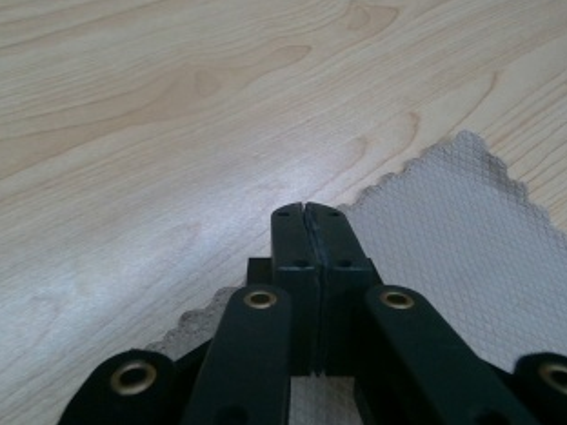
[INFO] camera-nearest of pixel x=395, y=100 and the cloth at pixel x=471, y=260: The cloth at pixel x=471, y=260
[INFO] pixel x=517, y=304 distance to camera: 0.139 metres
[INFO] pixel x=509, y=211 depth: 0.171 metres
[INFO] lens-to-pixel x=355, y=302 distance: 0.081 metres
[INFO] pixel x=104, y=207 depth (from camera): 0.136 metres
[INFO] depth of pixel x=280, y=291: 0.077 metres
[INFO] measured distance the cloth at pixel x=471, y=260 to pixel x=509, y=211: 0.039 metres
